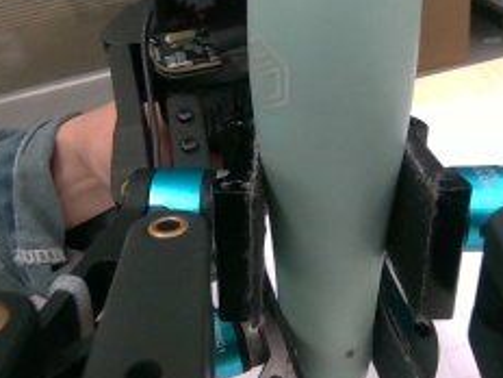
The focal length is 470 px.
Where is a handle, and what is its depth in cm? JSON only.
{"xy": [330, 90], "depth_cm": 7.1}
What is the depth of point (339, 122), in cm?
7.4
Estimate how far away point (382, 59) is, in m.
0.069
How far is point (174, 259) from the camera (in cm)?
6.0
